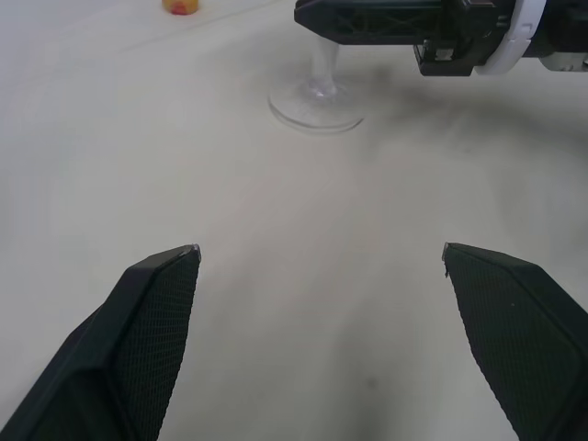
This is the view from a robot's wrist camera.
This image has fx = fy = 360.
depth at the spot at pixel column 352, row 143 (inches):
8.7
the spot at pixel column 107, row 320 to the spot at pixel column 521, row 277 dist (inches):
3.1
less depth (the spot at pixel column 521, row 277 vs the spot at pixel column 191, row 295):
spot at pixel column 521, row 277
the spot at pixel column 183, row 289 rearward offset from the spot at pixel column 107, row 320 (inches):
1.0
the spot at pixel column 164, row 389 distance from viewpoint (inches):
2.9
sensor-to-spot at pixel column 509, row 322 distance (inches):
2.9
